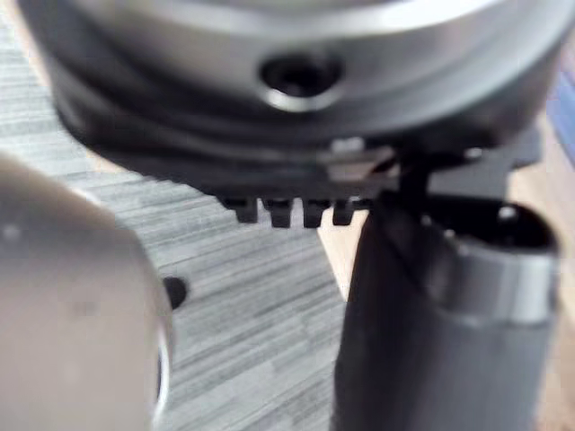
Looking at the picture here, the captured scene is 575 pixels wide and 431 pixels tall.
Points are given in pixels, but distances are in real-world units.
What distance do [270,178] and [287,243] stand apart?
0.620 meters

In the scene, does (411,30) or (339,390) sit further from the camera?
(339,390)

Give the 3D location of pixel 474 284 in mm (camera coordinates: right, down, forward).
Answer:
(26, 7, 39)

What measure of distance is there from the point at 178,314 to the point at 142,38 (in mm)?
607

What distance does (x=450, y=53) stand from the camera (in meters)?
0.041

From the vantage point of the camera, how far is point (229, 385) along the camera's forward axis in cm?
56.9

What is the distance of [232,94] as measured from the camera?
0.046 meters

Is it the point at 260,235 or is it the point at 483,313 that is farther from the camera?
the point at 260,235

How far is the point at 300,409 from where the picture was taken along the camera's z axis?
0.608 metres

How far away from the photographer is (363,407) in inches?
2.05

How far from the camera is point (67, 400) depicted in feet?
0.218

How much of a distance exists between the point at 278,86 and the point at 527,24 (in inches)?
1.49

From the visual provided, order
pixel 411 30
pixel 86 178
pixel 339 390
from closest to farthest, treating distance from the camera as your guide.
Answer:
pixel 411 30 → pixel 339 390 → pixel 86 178

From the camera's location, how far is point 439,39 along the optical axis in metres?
0.039

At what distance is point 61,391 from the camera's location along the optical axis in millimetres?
65

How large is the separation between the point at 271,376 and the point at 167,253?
35.6cm

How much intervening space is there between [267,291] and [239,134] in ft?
2.012

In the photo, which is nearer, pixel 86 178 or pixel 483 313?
pixel 483 313

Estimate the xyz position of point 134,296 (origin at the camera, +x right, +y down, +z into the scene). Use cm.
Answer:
(-5.9, 2.3, 9.7)

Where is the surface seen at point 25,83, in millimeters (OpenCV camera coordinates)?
(-594, -326, 564)

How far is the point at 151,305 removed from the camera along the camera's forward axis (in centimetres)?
10.6

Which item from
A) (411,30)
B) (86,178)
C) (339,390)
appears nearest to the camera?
(411,30)

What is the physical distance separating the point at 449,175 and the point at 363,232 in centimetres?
2.1
